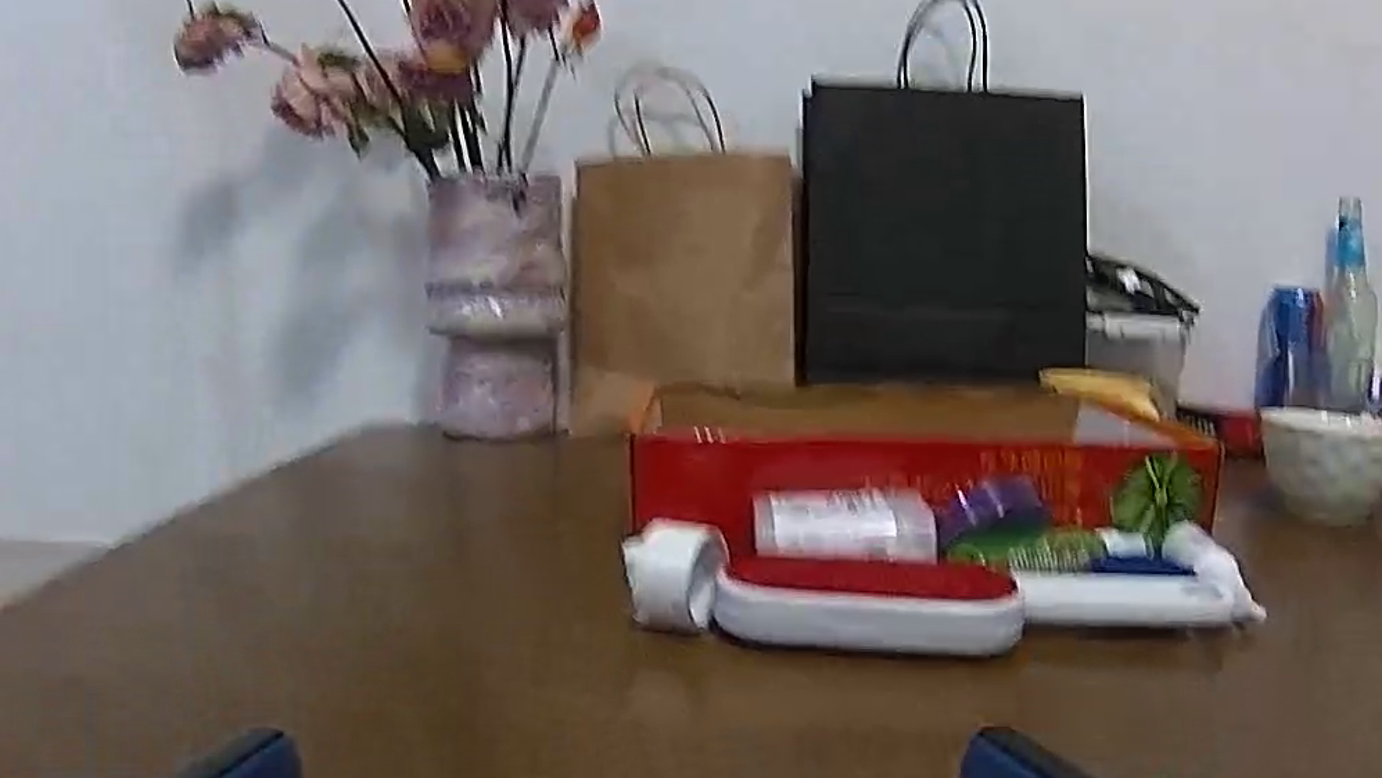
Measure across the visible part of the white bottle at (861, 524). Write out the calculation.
Physical size: about 8.5 cm
Endpoints: (754, 522), (934, 526)
Size in pixels = sqrt((934 - 754)^2 + (526 - 522)^2) = 180 px
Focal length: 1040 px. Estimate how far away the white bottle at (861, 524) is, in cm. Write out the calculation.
Distance from the camera = focal length * physical size / size in pixels = 1040 * 8.5 / 180 = 49.1 cm
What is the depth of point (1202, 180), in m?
0.916
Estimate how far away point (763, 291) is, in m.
0.915
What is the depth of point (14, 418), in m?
1.109
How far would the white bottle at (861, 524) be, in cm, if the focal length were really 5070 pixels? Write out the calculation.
Distance from the camera = focal length * physical size / size in pixels = 5070 * 8.5 / 180 = 239.4 cm
